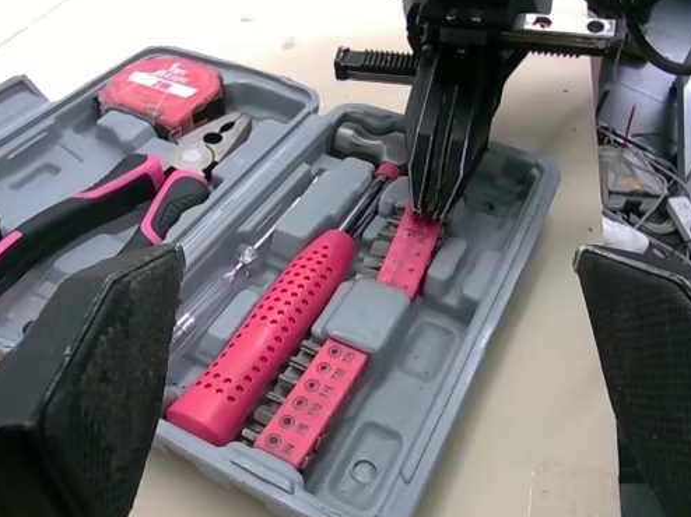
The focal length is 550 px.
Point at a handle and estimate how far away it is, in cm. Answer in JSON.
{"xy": [133, 182], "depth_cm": 24.1}
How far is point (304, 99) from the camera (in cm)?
29.7
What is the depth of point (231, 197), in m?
0.241
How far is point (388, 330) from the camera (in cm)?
20.4
